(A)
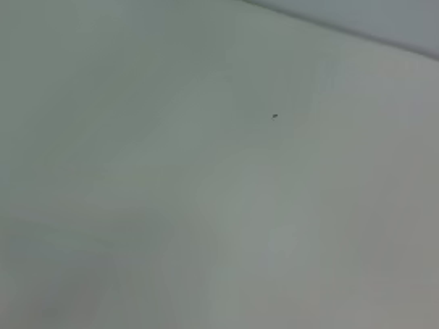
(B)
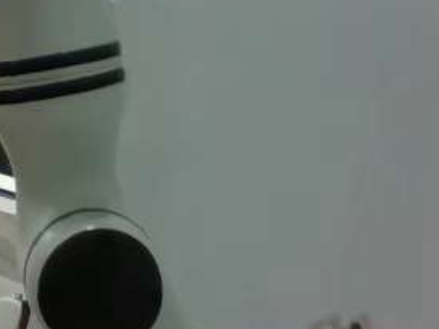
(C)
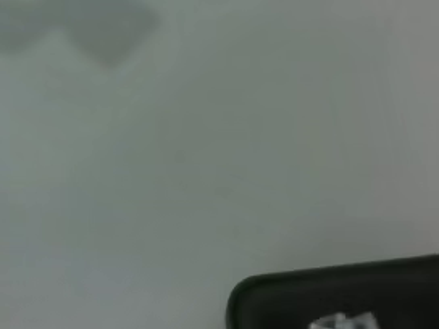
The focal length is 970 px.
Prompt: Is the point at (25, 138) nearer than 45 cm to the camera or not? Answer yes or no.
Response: yes

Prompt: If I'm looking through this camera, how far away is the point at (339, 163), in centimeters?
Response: Around 28.1 cm.

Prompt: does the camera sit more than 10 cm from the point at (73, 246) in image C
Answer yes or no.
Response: yes

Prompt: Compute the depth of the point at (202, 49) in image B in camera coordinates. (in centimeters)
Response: Roughly 76.5 cm.

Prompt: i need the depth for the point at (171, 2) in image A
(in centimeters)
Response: Looks like 60.7 cm.

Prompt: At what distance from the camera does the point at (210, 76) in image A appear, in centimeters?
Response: 55.4 cm, roughly.

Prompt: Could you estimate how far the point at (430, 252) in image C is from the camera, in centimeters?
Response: Maybe 27.1 cm.

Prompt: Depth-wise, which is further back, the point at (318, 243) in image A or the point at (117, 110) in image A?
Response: The point at (117, 110) in image A is the more distant one.

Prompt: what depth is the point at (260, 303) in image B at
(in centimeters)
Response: 75.6 cm, roughly.

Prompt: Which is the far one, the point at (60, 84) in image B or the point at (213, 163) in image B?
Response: That would be the point at (213, 163) in image B.

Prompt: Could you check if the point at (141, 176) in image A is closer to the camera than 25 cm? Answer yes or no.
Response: no

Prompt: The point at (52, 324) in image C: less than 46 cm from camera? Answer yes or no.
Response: yes

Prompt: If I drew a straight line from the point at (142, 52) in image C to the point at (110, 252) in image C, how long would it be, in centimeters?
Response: Roughly 6.4 cm in a straight line.

